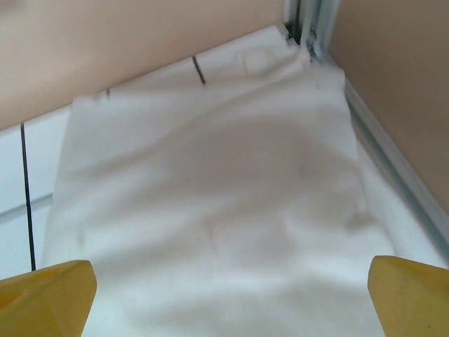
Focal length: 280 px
The alignment correction needed for the metal corner post @ column 309, row 21 in the gripper frame is 90 millimeters to the right and 85 millimeters up.
The TCP must translate sideways to align with the white t-shirt @ column 211, row 197, by 12 millimeters to the left.
To be level with the metal corner post @ column 309, row 21, the gripper must still advance 276 millimeters.
